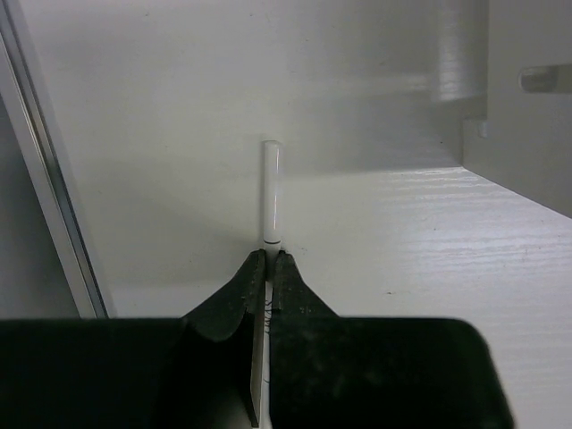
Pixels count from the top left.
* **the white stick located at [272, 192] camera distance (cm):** 14
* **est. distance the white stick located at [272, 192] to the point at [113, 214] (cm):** 7
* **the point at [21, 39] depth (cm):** 12
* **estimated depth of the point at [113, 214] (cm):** 15
